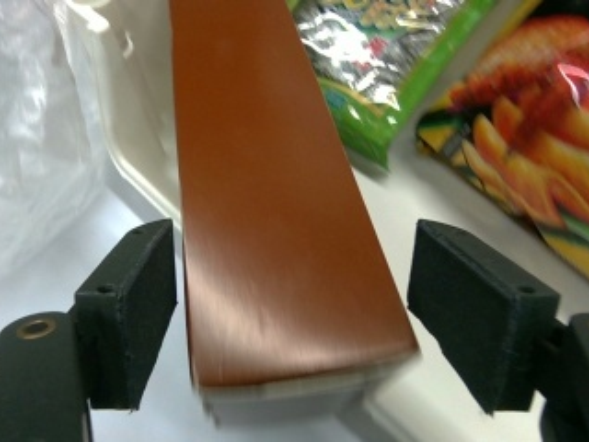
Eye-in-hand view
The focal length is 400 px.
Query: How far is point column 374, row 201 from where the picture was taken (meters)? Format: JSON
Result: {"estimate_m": 0.206}
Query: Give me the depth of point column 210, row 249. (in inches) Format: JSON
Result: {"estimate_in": 3.5}
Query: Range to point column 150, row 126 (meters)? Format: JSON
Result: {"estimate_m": 0.194}
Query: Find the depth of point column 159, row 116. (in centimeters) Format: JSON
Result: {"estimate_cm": 21.0}
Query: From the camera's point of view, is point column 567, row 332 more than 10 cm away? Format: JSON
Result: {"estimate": false}
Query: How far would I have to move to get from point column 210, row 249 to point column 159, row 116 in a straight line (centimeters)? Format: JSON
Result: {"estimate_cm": 14.7}
